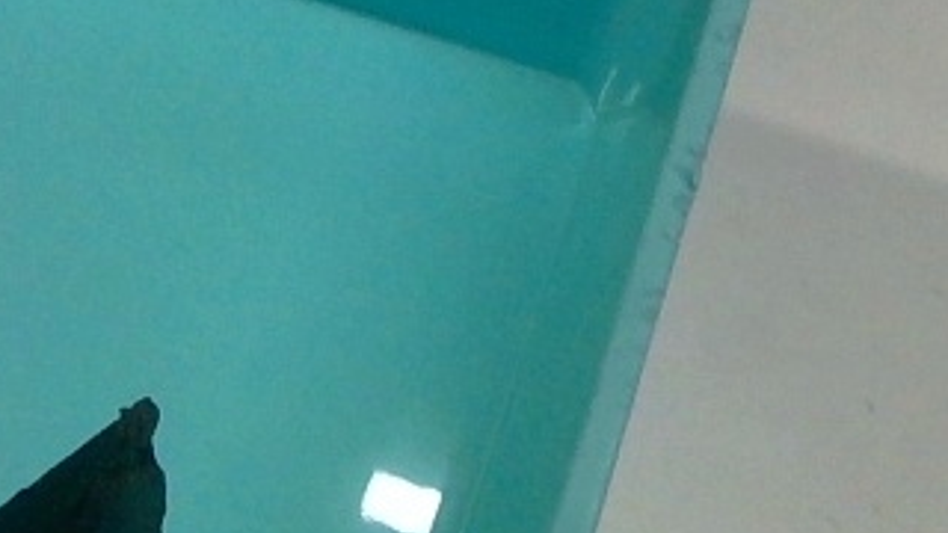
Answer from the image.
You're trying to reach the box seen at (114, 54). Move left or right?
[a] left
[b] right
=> [a] left
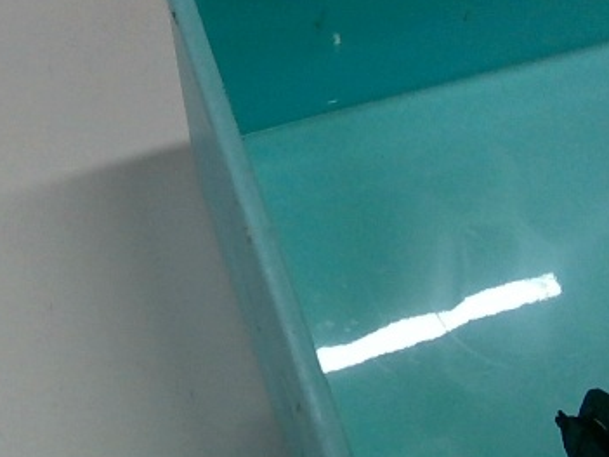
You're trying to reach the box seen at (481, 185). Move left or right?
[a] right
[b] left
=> [a] right
